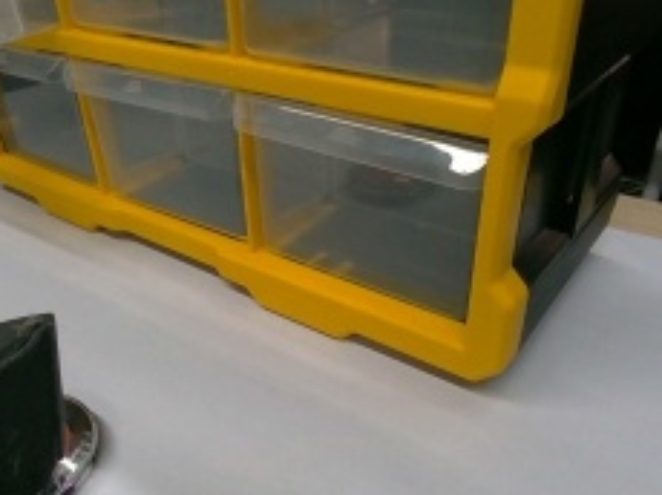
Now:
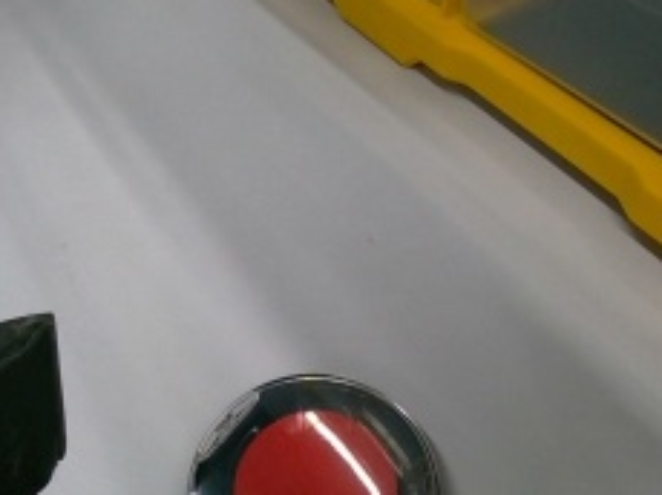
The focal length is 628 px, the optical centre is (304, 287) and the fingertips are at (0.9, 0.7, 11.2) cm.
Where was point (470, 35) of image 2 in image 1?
[120, 201]
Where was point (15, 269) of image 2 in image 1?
out of view
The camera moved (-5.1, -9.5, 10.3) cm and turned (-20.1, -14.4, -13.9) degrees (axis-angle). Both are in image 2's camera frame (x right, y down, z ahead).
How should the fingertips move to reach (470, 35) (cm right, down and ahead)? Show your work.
Same point in image 1: (120, 201)
Lens distortion: small
Without the rotation = (120, 201) rotated by (20.1, 14.4, 13.9) degrees = (327, -64)
Shift in x = 327 - 470 = -143 px
Pixels from centre = 327 - 304 = 23 px
Depth = (focal length * move right - pixels from centre * move ahead) / shift = (628 * (-5.1) - 23 * 10.3) / (-143) = (-3202.8 - 236.9) / (-143) = -3439.7 / (-143) = 24.1 cm
Right of the camera = (x - centre x) * depth / focal length = (470 - 304) * 24.1 / 628 = 6.4 cm
Down from the camera = (y - centre y) * depth / focal length = (35 - 287) * 24.1 / 628 = -9.7 cm
Offset = (right, down, depth) - fingertips = (6.4, -9.7, 24.1) - (0.9, 0.7, 11.2) = (5.5, -10.4, 12.9) cm
Would the fingertips close on that exact spot? no
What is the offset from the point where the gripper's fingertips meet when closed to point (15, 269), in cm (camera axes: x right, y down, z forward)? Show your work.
Same point in image 1: out of view, so can't triangulate
Depth: about 21.1 cm
Right of the camera = (x - centre x) * depth / focal length = (15 - 304) * 21.1 / 628 = -9.7 cm
Down from the camera = (y - centre y) * depth / focal length = (269 - 287) * 21.1 / 628 = -0.6 cm
Offset = (right, down, depth) - fingertips = (-9.7, -0.6, 21.1) - (0.9, 0.7, 11.2) = (-10.6, -1.3, 9.9) cm
Would the fingertips close on that exact spot? no
